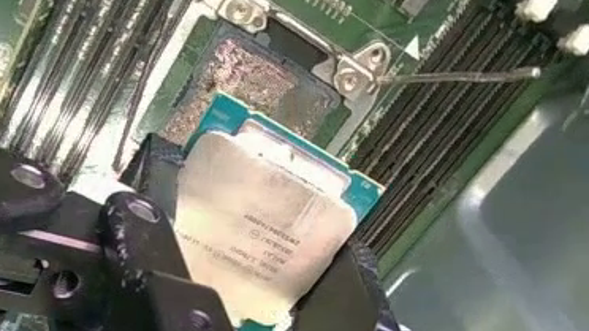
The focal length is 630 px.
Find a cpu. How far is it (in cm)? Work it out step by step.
Location: (263, 222)
Opposite edges: (179, 173), (328, 265)
Apparent size = √((328 − 179)² + (265 − 173)²) = 175 px
Physical size ≈ 4.3 cm
Distance from the camera = focal length × physical size / apparent size = 630 × 4.3 / 175 = 15.5 cm
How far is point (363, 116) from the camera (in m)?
0.236
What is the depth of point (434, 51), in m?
0.226
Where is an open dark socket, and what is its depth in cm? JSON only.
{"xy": [260, 78], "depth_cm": 22.6}
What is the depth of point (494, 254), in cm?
22.5
